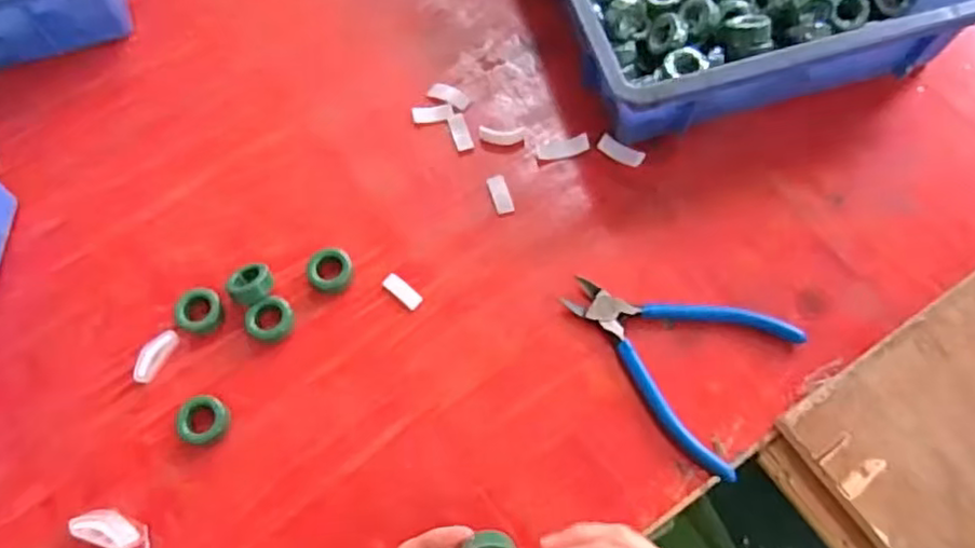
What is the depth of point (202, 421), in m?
0.445
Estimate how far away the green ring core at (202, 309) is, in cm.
48.0
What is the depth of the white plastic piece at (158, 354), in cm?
46.9
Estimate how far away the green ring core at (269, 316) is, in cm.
47.3
